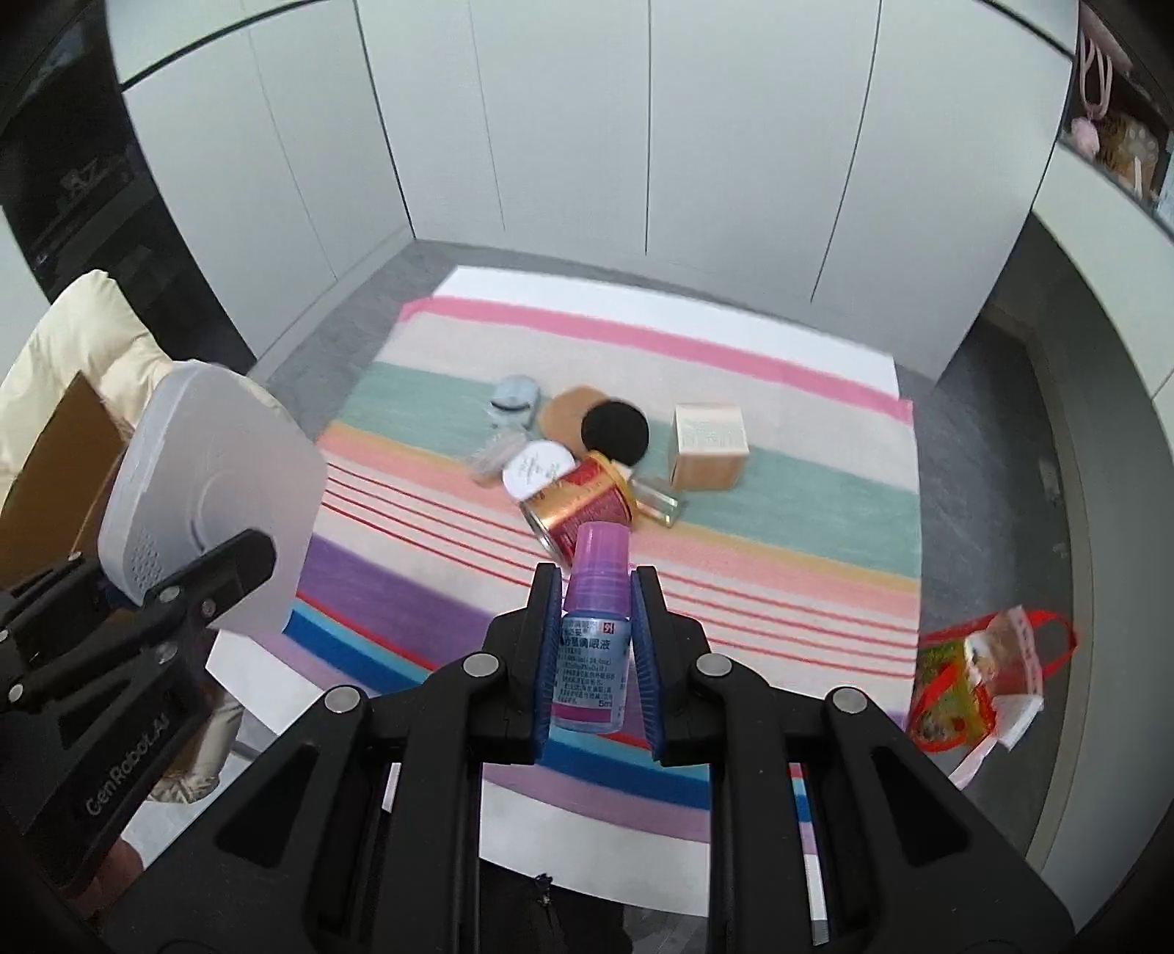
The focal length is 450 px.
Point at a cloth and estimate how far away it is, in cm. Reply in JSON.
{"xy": [770, 528], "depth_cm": 32.4}
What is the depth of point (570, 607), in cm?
10.9
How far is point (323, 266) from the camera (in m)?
1.149
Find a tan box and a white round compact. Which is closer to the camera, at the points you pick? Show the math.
Tan box: pixel (708, 448), depth ≈ 30.5 cm
White round compact: pixel (538, 470), depth ≈ 34.3 cm
Compare the depths: 30.5 < 34.3
Closer to the camera: tan box
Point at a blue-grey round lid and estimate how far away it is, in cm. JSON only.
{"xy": [516, 392], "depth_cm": 38.8}
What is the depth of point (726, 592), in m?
0.299
